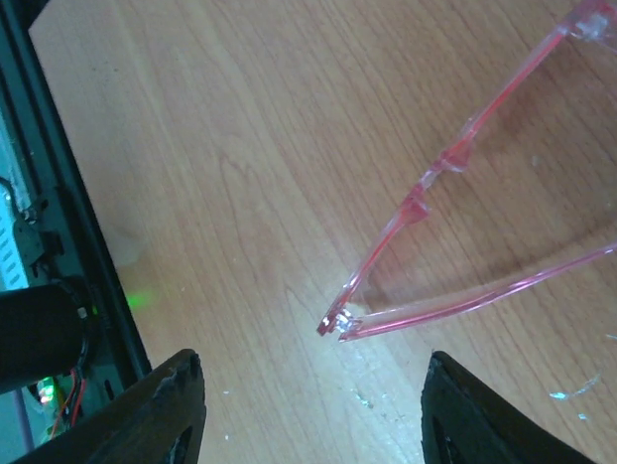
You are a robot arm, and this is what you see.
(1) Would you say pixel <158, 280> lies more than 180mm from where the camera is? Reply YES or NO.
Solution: YES
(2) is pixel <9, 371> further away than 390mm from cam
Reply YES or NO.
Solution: NO
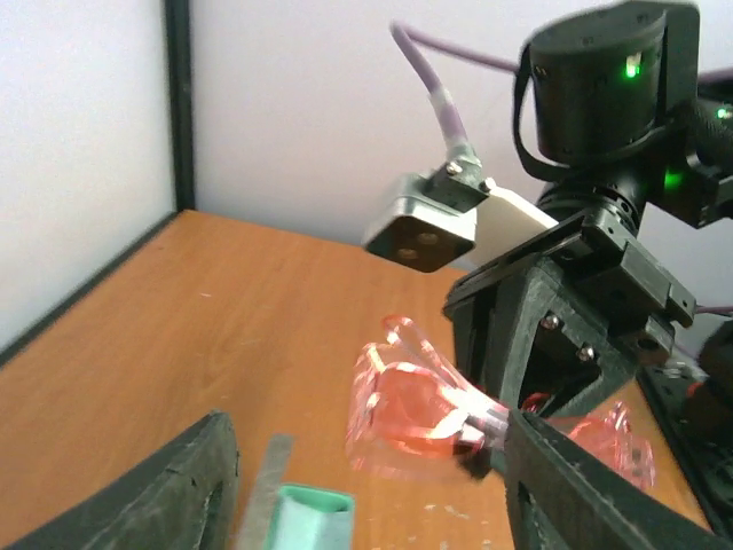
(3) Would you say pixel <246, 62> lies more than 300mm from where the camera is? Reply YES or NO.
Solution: YES
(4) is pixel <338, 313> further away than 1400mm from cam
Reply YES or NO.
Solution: NO
